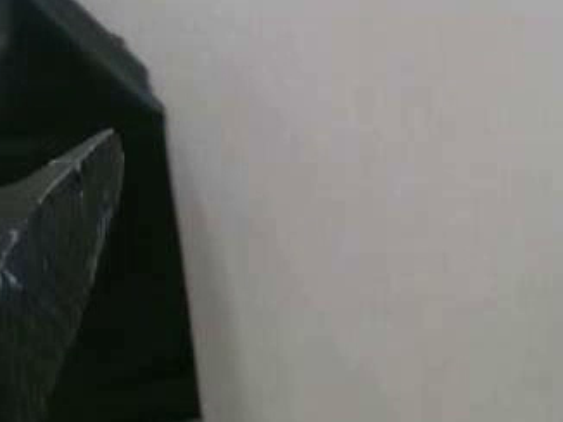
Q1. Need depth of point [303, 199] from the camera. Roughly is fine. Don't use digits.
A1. Thirty-nine centimetres.

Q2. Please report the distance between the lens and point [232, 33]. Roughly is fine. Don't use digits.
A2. Thirty-seven centimetres.

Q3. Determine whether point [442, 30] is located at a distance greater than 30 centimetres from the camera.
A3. Yes.

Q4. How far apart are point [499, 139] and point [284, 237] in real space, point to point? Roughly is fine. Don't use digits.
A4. Sixteen centimetres.

